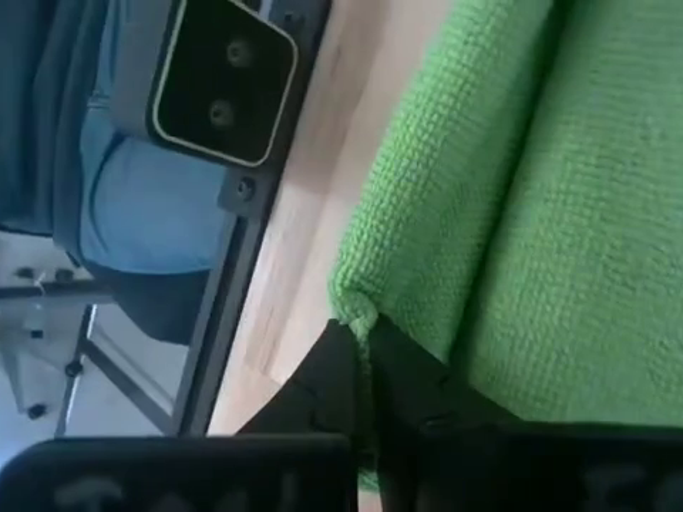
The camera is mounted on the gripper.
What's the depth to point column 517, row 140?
About 12 cm.

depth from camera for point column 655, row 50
About 11 cm.

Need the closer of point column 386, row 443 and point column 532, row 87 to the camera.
Point column 386, row 443.

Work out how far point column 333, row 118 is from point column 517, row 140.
About 6 cm.

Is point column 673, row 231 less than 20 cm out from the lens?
Yep.

